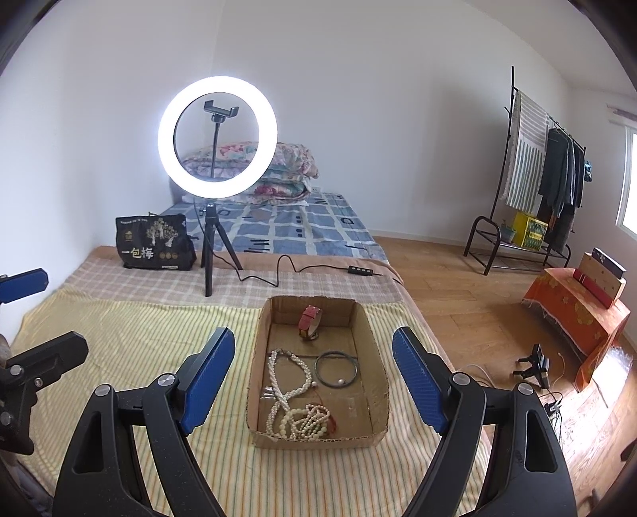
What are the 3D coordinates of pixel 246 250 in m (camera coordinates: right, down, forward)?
(-0.210, -0.044, 0.756)

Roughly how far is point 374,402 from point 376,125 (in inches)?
66.83

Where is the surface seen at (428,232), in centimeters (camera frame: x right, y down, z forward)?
(97.0, -27.4, 188.8)

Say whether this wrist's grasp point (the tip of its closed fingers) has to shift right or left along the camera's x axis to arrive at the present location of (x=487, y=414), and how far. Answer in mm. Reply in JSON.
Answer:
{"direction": "right", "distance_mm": 58}

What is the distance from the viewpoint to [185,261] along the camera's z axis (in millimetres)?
578

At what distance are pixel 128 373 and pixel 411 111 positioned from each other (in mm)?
1985

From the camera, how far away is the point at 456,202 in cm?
175.9

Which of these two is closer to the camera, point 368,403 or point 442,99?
point 368,403

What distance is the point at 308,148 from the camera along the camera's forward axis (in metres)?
1.551

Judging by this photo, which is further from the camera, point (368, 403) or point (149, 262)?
point (149, 262)

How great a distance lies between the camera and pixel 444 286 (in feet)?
4.260

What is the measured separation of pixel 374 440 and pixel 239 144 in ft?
4.240

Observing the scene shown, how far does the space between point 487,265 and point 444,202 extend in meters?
0.630

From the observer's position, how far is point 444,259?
1.644 metres

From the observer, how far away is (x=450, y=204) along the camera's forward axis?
1.769 meters

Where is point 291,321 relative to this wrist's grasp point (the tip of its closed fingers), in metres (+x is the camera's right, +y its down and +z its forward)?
(-0.042, 0.070, 0.320)

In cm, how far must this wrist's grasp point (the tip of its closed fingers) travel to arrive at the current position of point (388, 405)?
20.4

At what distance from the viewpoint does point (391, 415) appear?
298 mm

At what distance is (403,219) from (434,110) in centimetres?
92.1

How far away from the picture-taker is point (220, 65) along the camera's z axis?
120.1 centimetres

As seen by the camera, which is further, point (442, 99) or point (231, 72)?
point (442, 99)

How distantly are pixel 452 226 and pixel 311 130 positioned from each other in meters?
1.394

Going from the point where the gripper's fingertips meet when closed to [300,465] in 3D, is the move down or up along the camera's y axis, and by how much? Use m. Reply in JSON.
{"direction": "down", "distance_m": 0.209}

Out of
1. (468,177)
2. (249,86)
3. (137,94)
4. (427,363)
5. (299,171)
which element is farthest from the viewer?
(468,177)

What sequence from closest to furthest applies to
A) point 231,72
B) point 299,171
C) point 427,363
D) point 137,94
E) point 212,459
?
point 427,363 < point 212,459 < point 137,94 < point 299,171 < point 231,72

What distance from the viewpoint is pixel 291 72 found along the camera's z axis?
50.26 inches

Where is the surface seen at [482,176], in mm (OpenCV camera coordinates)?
(1444, -751, 1634)
